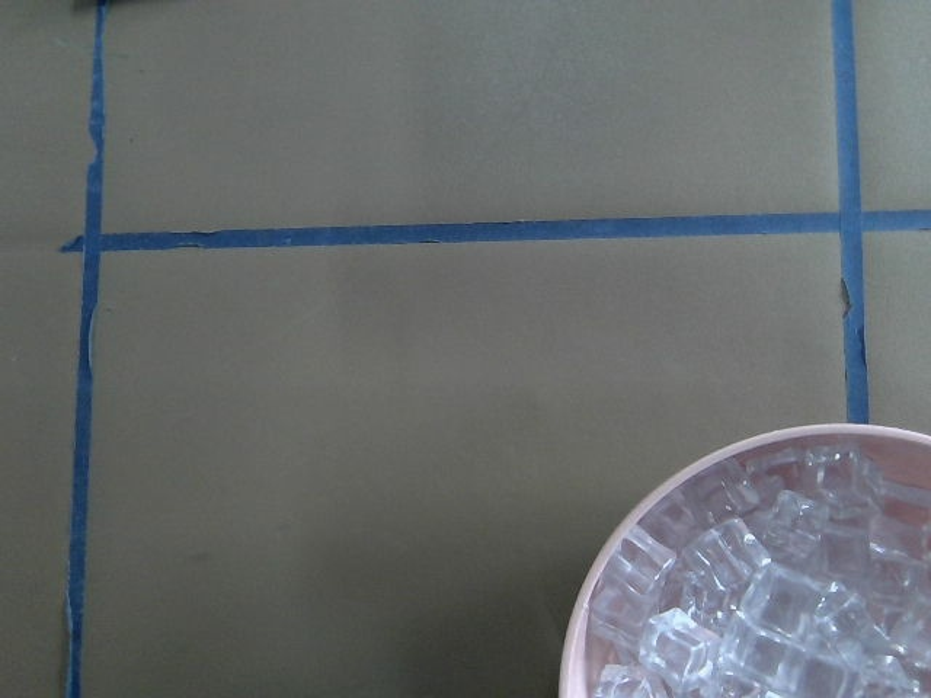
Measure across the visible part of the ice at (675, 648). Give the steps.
Actual span ≈ 3.0 cm
Endpoints: (646, 628), (710, 673)
Span in the image = √((710 − 646)² + (673 − 628)²) = 78 px
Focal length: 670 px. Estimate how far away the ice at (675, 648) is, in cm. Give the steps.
Distance from the camera = focal length × actual span / span in the image = 670 × 3.0 / 78 = 25.8 cm
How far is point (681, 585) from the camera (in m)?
0.279
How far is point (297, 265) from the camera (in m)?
0.366
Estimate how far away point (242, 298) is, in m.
0.368
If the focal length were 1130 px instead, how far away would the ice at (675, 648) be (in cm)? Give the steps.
Distance from the camera = focal length × actual span / span in the image = 1130 × 3.0 / 78 = 43.5 cm
